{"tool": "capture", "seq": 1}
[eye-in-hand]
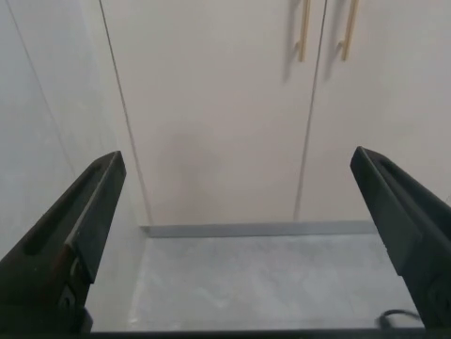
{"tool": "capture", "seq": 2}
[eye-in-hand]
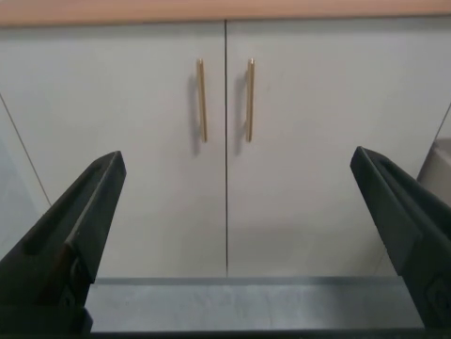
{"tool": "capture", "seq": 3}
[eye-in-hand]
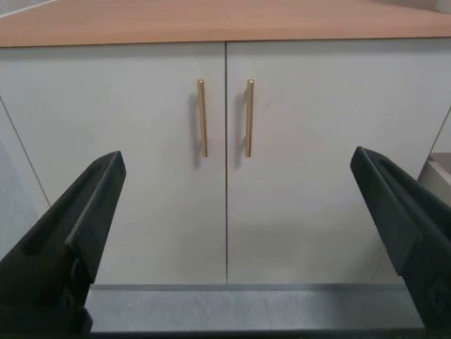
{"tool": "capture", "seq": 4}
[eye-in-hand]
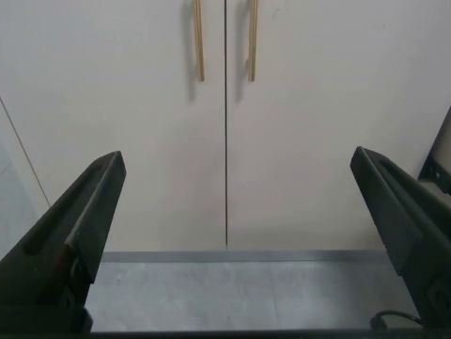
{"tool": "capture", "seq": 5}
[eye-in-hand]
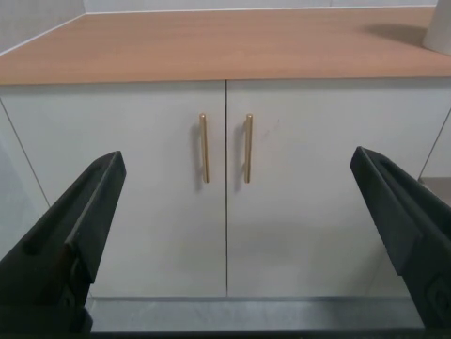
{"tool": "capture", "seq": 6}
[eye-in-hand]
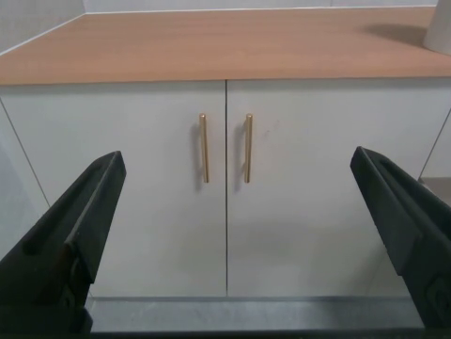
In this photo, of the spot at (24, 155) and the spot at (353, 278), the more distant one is the spot at (353, 278).
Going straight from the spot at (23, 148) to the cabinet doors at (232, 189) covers 16.6 in.
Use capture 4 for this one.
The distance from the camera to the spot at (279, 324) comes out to 29.1 in.
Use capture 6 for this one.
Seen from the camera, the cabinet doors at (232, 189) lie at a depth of 25.6 in.
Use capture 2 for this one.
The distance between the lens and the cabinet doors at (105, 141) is 22.9 in.
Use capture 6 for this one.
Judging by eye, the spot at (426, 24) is 29.2 in from the camera.
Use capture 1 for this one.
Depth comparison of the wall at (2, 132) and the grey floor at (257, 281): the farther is the grey floor.
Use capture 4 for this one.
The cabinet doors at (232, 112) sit 21.8 in from the camera.
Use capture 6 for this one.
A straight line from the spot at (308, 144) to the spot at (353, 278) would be 19.4 in long.
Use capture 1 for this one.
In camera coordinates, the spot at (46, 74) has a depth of 17.7 in.
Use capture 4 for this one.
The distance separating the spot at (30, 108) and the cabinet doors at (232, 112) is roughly 14.3 in.
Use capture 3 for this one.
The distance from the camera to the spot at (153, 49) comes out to 18.9 in.
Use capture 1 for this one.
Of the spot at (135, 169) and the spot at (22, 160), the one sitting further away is the spot at (135, 169).
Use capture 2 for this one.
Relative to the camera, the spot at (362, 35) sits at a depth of 18.8 in.
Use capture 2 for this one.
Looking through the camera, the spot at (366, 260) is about 32.1 in away.
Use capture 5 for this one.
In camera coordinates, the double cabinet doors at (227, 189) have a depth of 25.6 in.
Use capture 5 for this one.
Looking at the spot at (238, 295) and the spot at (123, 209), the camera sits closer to the spot at (123, 209).
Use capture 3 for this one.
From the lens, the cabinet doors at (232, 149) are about 23.5 in away.
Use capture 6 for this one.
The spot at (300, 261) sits 31.9 in from the camera.
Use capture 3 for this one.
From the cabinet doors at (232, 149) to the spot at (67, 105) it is 12.2 in.
